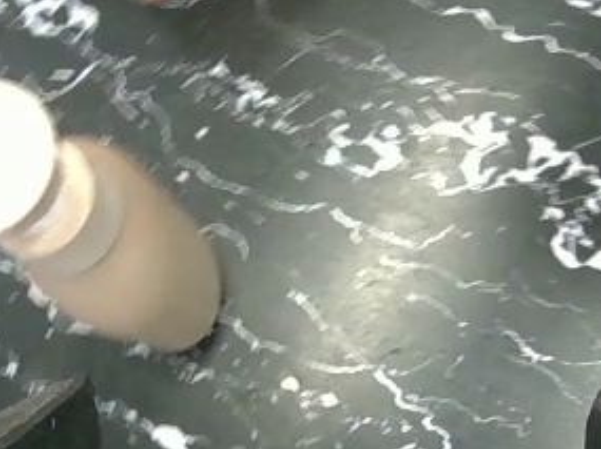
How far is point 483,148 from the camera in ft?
1.466

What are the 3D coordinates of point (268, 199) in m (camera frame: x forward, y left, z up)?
(0.455, 0.016, 0.013)

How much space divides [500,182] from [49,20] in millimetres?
273

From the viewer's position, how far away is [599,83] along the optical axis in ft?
1.468

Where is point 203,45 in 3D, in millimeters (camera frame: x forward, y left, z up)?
(479, 54, 100)

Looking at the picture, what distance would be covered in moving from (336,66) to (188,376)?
188 millimetres

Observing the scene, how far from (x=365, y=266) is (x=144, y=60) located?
0.566ft

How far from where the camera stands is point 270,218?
0.452 metres

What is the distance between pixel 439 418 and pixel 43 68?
0.296 meters

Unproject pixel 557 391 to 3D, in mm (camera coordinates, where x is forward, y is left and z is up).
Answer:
(413, -133, -86)

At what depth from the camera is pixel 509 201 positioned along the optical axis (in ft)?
1.440

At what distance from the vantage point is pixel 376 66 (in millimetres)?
464

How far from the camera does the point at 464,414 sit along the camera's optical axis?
1.366 feet

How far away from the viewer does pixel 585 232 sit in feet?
1.411

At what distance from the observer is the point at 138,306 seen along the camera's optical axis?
338 millimetres

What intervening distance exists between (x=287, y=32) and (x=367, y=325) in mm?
171

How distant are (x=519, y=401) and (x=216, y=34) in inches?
10.31

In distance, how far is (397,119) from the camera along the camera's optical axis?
0.456m
